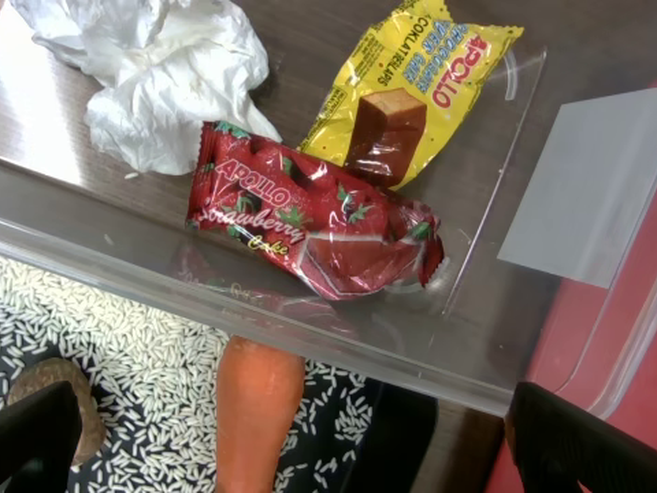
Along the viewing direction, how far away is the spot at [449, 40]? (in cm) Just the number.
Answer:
19.1
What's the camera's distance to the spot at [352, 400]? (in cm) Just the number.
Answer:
23.5
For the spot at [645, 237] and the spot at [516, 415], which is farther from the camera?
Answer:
spot at [645, 237]
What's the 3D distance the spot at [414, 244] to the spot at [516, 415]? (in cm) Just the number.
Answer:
9.6
